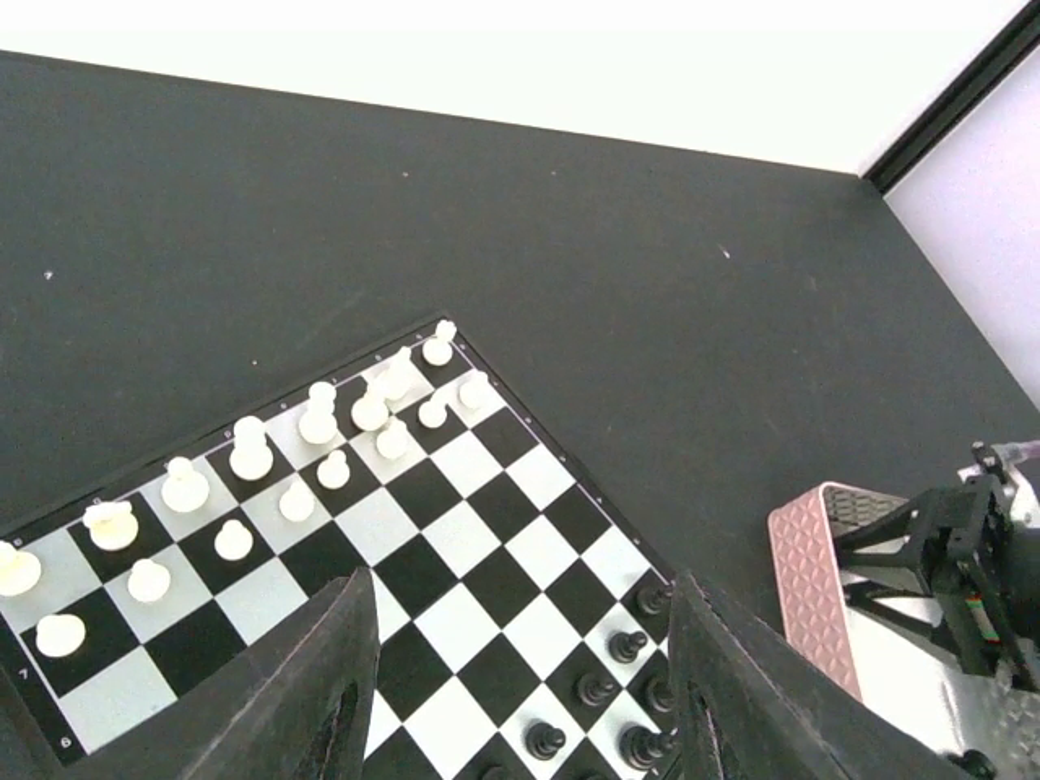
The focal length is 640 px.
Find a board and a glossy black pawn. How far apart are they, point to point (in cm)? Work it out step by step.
Board: at (504, 561), depth ≈ 33.7 cm
Glossy black pawn: at (543, 740), depth ≈ 28.7 cm
Difference across the image ≈ 7.1 cm
Depth difference = 33.7 − 28.7 = 5.0 cm
Total distance = √(difference across the image² + depth difference²) = √(7.1² + 5.0²) = 8.7 cm
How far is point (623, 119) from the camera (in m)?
0.65
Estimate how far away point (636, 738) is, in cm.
30.3
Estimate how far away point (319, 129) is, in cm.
49.3
